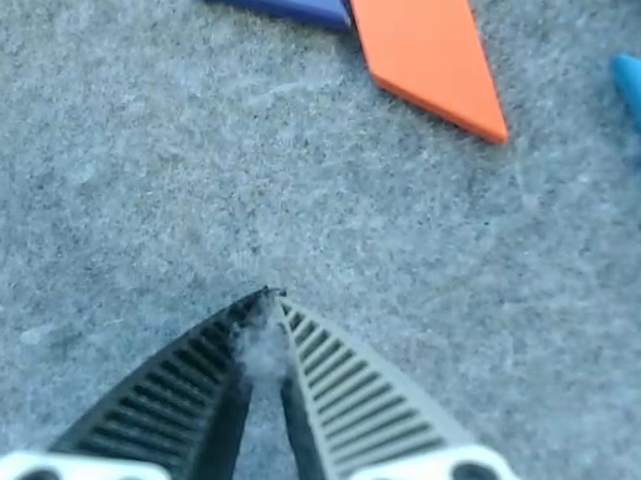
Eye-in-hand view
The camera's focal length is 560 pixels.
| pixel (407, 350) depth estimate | 13.3 cm |
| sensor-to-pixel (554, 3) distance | 12.9 cm |
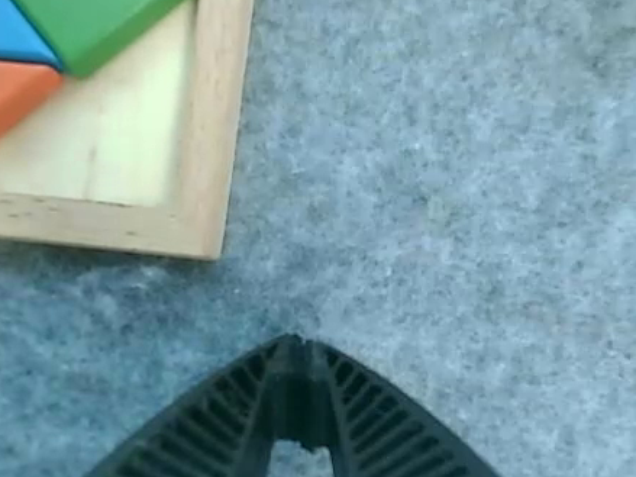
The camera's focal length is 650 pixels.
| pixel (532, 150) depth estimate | 13.8 cm |
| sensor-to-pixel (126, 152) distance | 14.3 cm |
